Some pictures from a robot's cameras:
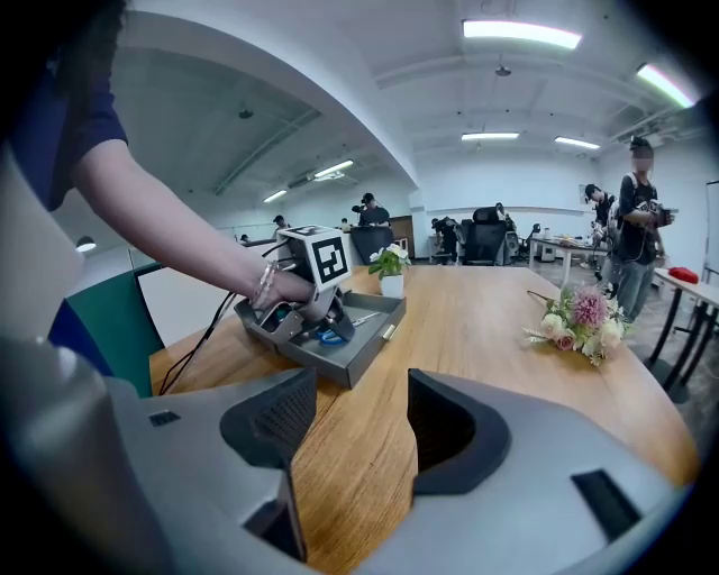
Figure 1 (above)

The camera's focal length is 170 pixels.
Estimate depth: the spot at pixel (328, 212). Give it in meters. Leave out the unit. 5.44
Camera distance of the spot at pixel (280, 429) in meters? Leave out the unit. 0.07
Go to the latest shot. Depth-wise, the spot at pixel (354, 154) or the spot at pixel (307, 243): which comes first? spot at pixel (307, 243)
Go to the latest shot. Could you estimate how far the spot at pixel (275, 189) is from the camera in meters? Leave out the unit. 5.09
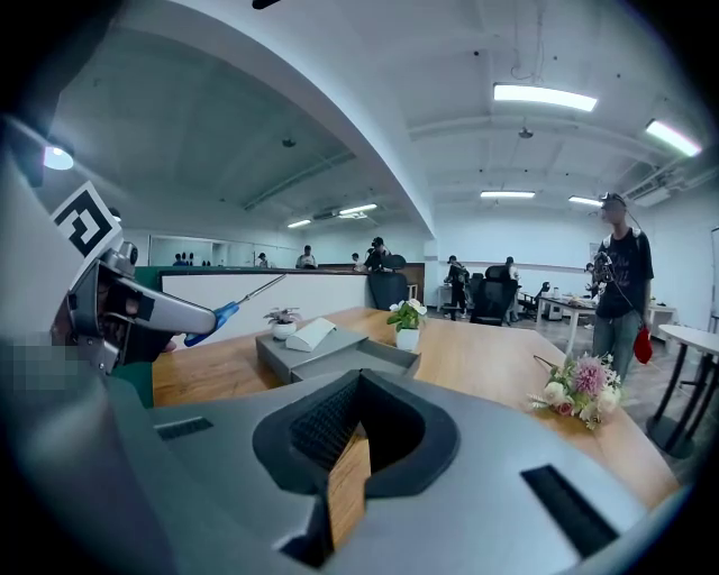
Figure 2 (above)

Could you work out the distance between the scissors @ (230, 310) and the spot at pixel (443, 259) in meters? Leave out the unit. 5.14
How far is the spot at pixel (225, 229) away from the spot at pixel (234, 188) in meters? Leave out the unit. 1.48
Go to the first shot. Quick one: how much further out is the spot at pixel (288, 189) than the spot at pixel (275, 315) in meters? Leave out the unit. 4.65
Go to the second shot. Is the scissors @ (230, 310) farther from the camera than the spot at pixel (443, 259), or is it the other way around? spot at pixel (443, 259)
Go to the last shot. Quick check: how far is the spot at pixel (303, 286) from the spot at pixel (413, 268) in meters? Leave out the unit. 4.77
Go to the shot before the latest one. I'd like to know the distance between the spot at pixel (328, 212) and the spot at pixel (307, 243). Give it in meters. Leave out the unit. 5.91
